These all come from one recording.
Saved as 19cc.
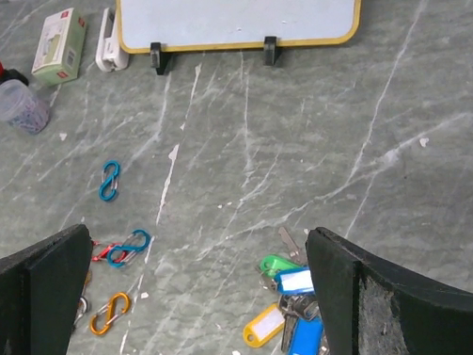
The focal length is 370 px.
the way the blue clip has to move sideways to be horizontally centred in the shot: right.
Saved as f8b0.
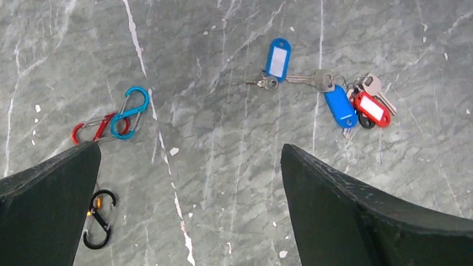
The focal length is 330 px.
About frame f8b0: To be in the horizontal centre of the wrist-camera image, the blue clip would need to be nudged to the right.
